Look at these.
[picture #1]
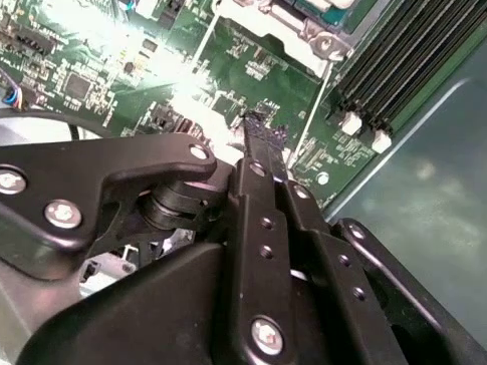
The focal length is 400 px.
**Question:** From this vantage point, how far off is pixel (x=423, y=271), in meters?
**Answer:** 0.171

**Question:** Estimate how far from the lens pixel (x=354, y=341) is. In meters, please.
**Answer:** 0.074

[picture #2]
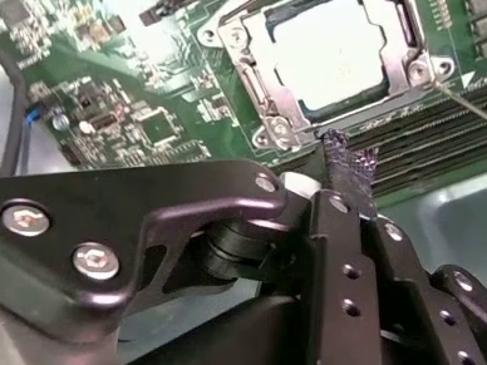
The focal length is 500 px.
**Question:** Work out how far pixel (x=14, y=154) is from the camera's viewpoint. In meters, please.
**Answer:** 0.224

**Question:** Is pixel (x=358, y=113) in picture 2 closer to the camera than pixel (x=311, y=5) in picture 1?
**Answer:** Nope

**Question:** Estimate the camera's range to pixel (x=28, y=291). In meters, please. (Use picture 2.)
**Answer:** 0.069

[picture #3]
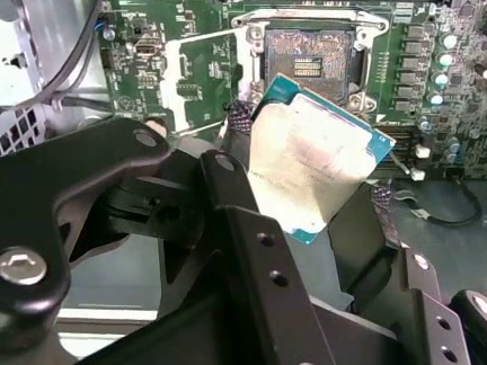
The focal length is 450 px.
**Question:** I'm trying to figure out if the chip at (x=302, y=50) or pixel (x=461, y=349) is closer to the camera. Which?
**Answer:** pixel (x=461, y=349)

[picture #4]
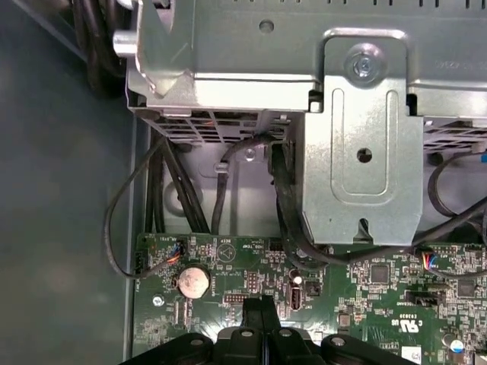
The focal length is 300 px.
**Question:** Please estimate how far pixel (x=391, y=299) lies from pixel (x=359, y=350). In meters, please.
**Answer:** 0.122

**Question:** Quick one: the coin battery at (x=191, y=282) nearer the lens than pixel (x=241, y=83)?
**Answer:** Nope

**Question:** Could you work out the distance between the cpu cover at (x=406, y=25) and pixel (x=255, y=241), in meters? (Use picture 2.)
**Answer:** 0.150

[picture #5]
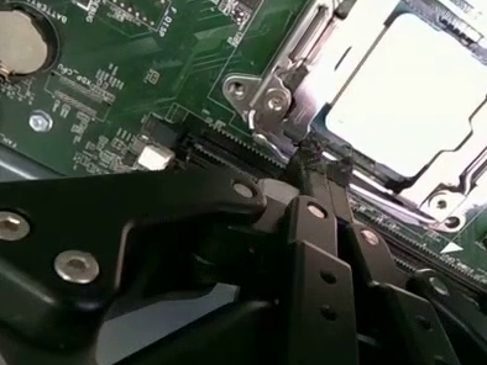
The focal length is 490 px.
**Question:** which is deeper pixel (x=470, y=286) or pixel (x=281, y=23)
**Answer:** pixel (x=470, y=286)

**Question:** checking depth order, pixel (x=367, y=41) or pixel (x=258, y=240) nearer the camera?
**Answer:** pixel (x=258, y=240)

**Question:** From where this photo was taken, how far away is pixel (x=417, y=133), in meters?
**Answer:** 0.158

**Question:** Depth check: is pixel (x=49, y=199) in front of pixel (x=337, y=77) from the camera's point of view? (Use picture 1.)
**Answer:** Yep

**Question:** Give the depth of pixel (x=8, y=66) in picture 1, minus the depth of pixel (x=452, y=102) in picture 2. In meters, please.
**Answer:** -0.035

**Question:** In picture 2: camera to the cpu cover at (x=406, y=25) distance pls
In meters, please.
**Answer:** 0.214

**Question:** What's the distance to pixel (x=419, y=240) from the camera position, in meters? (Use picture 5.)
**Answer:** 0.185

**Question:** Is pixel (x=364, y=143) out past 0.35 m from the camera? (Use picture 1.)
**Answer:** Nope

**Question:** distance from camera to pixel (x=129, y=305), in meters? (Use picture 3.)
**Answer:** 0.242

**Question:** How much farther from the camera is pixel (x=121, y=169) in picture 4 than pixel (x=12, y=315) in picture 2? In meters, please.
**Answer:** 0.106

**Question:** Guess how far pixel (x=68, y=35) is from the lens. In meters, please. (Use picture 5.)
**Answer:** 0.161

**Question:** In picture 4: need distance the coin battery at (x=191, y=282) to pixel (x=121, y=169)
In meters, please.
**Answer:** 0.084

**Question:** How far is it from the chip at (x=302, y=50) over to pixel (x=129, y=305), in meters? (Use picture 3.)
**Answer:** 0.194

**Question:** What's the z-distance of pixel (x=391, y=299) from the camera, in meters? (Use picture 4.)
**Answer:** 0.199

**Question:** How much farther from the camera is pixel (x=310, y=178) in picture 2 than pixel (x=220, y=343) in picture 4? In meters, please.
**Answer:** 0.035

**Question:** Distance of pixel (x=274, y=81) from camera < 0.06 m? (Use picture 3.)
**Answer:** Nope

